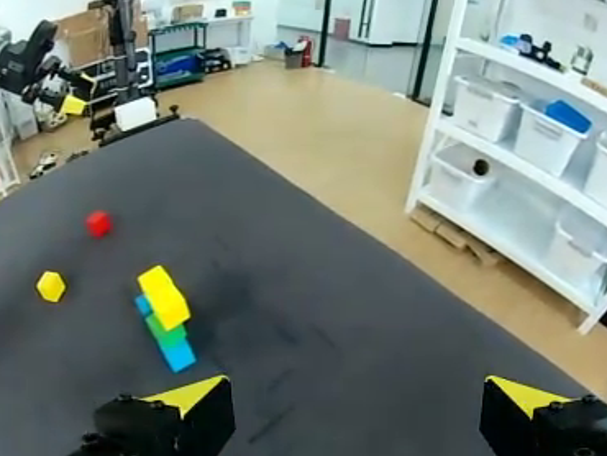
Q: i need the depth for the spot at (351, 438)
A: It's roughly 11.7 inches from the lens.
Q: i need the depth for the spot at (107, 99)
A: It's roughly 91.3 inches from the lens.
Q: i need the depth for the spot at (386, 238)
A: It's roughly 64.8 inches from the lens.
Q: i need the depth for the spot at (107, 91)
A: It's roughly 90.6 inches from the lens.
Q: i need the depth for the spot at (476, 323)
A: It's roughly 15.9 inches from the lens.
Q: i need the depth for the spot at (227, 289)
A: It's roughly 17.8 inches from the lens.
